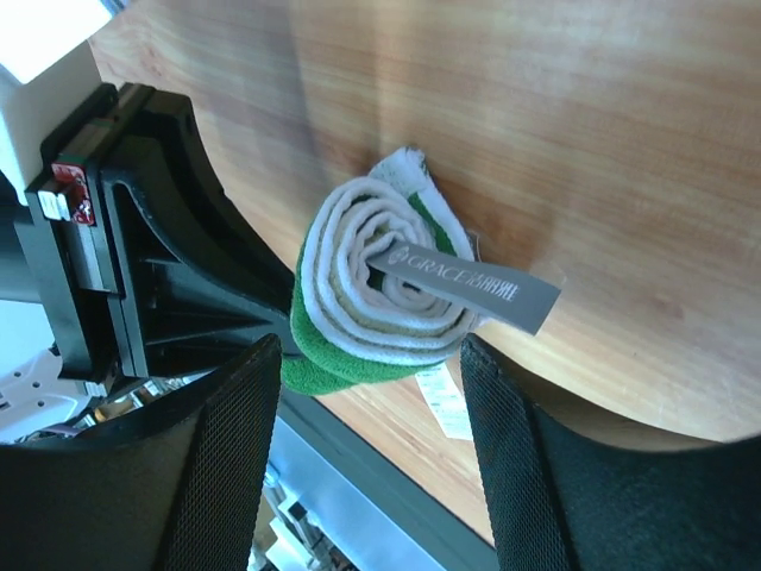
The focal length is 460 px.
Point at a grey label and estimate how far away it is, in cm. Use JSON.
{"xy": [476, 286], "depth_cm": 12.4}
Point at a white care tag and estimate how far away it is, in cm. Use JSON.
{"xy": [442, 399], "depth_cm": 23.6}
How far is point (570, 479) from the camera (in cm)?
6.8
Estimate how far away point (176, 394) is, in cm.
9.6
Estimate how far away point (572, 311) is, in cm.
14.9
